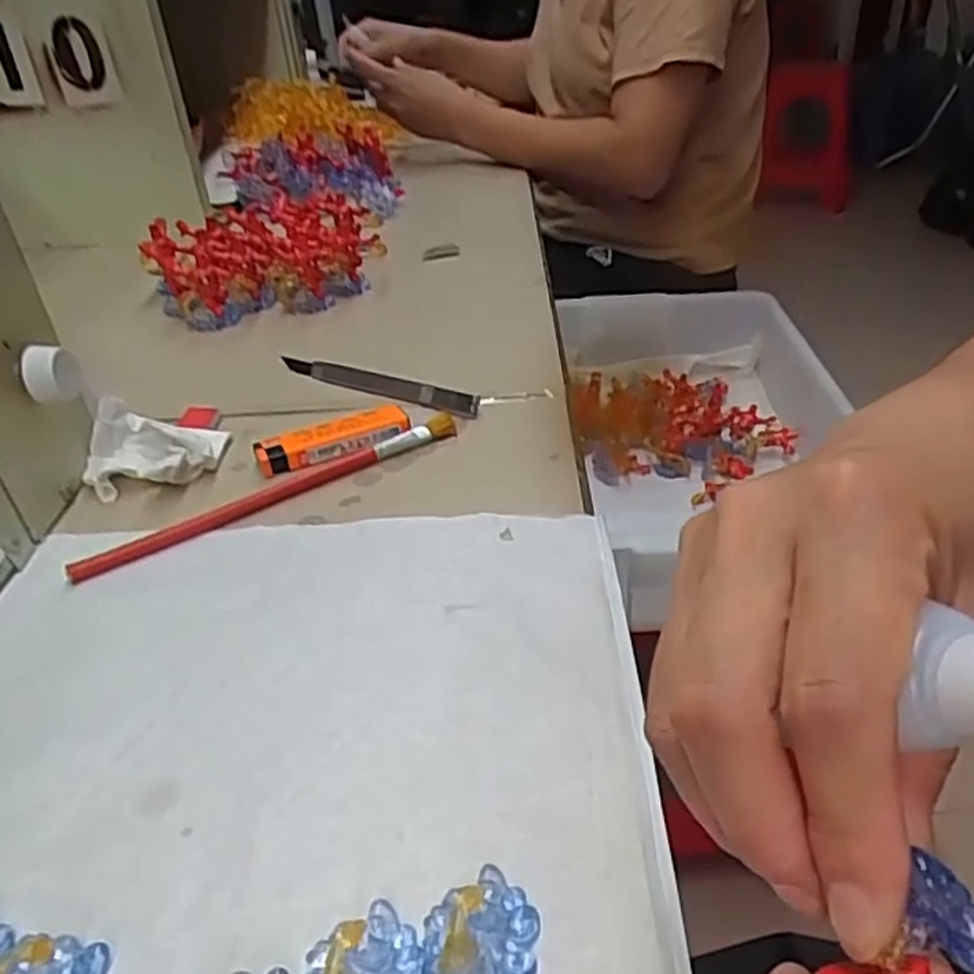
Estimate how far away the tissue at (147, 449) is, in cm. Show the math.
Edge pixels: (89, 444), (229, 444)
Real size ≈ 7.2 cm
Apparent size = 229 - 89 = 140 px
Focal length ≈ 830 px
Depth = focal length × real size / apparent size = 830 × 7.2 / 140 = 42.7 cm
